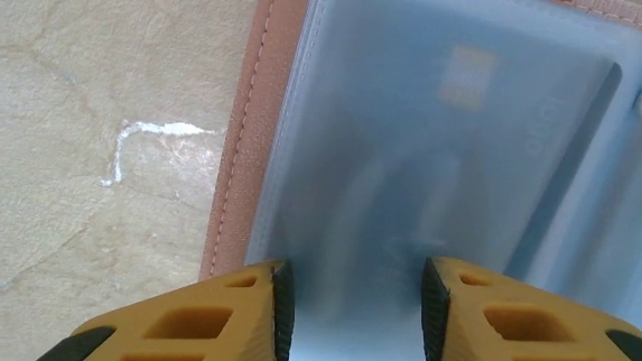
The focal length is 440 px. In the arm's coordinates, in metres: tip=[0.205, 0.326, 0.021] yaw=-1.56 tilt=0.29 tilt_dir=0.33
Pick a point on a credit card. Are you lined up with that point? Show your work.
Credit card: pixel (471, 122)
Going straight down, the gripper lands at: (360, 272)
Error right in the picture ≈ 0.022 m
Error up in the picture ≈ 0.034 m
Picture right, in the arm's axes = (cos(yaw), sin(yaw)) = (cos(-1.56), sin(-1.56)) = (0.011, -1.000)
Picture up, in the arm's axes = (-sin(yaw), cos(yaw)) = (1.000, 0.011)
Move = error right × picture right + error up × picture up = 0.022 × (0.011, -1.000) + 0.034 × (1.000, 0.011) = (0.034, -0.022) m
New position = tip + move = (0.205, 0.326) + (0.034, -0.022) = (0.239, 0.304) m
Distance to move = √(0.034² + (-0.022)²) = 0.040 m
Lined up (within 0.02 m)? 0.040 ≥ 0.02, so no
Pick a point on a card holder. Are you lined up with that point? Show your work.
Card holder: pixel (250, 122)
Going straight down, the gripper lands at: (360, 272)
Error right in the picture ≈ -0.026 m
Error up in the picture ≈ 0.031 m
Picture right, in the arm's axes = (cos(yaw), sin(yaw)) = (cos(-1.56), sin(-1.56)) = (0.011, -1.000)
Picture up, in the arm's axes = (-sin(yaw), cos(yaw)) = (1.000, 0.011)
Move = error right × picture right + error up × picture up = -0.026 × (0.011, -1.000) + 0.031 × (1.000, 0.011) = (0.031, 0.026) m
New position = tip + move = (0.205, 0.326) + (0.031, 0.026) = (0.236, 0.352) m
Distance to move = √(0.031² + 0.026²) = 0.040 m
Lined up (within 0.02 m)? 0.040 ≥ 0.02, so no
